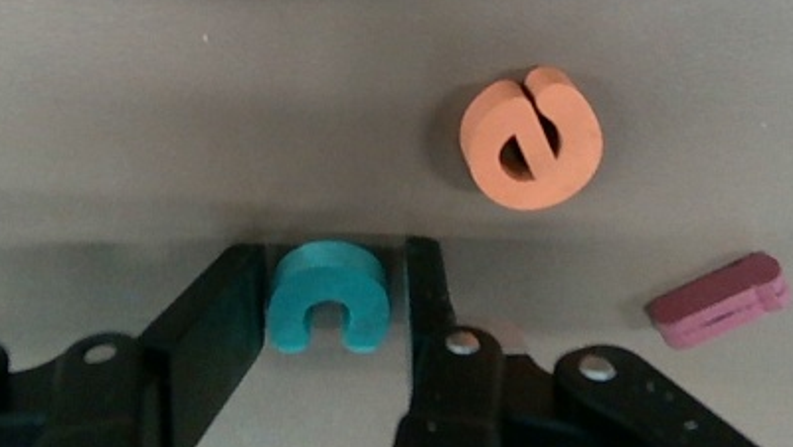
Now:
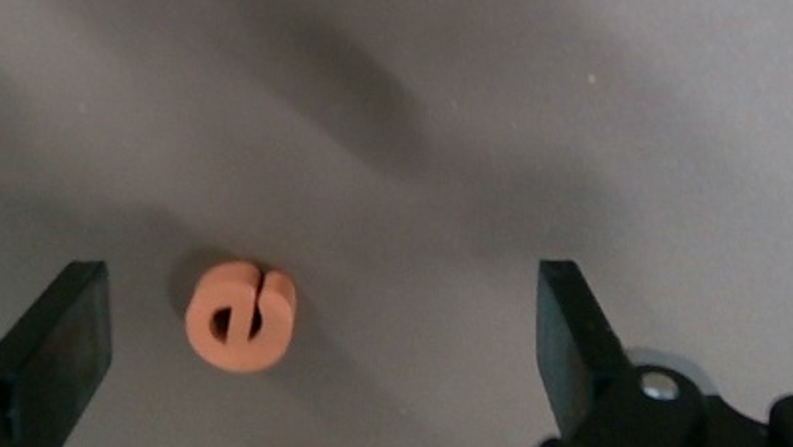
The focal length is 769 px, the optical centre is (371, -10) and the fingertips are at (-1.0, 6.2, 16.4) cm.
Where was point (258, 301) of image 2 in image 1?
[539, 109]
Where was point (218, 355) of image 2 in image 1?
[532, 195]
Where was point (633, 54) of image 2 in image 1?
out of view
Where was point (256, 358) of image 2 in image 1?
[577, 172]
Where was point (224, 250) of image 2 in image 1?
[465, 85]
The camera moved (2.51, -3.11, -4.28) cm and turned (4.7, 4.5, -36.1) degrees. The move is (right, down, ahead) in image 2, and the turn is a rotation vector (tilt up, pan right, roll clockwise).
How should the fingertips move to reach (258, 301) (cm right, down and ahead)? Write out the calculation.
In image 1: (539, 109)
Lens distortion: small
Corrected for the turn = (539, 109) rotated by (-4.7, -4.5, 36.1) degrees = (361, 228)
Disparity in x = 361 - 258 = 103 px
Pixels from centre = 361 - 371 = -10 px
Depth = (focal length · move right - pixels from centre · move ahead) / disparity = (769 · 2.51 - (-10) · (-4.28)) / 103 = (1930.19 - 42.8) / 103 = 1887.39 / 103 = 18.3 cm
Right of the camera = (x - centre x) · depth / focal length = (258 - 371) · 18.3 / 769 = -2.7 cm
Down from the camera = (y - centre y) · depth / focal length = (301 - (-10)) · 18.3 / 769 = 7.4 cm
Offset = (right, down, depth) - fingertips = (-2.7, 7.4, 18.3) - (-1.0, 6.2, 16.4) = (-1.7, 1.2, 1.9) cm
Would the fingertips close on that exact spot? no
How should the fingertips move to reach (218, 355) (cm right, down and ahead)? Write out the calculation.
In image 1: (532, 195)
Lens distortion: small
Corrected for the turn = (532, 195) rotated by (-4.7, -4.5, 36.1) degrees = (304, 298)
Disparity in x = 304 - 218 = 86 px
Pixels from centre = 304 - 371 = -67 px
Depth = (focal length · move right - pixels from centre · move ahead) / disparity = (769 · 2.51 - (-67) · (-4.28)) / 86 = (1930.19 - 286.76) / 86 = 1643.43 / 86 = 19.1 cm
Right of the camera = (x - centre x) · depth / focal length = (218 - 371) · 19.1 / 769 = -3.8 cm
Down from the camera = (y - centre y) · depth / focal length = (355 - (-10)) · 19.1 / 769 = 9.1 cm
Offset = (right, down, depth) - fingertips = (-3.8, 9.1, 19.1) - (-1.0, 6.2, 16.4) = (-2.8, 2.9, 2.7) cm
Would the fingertips close on that exact spot? no
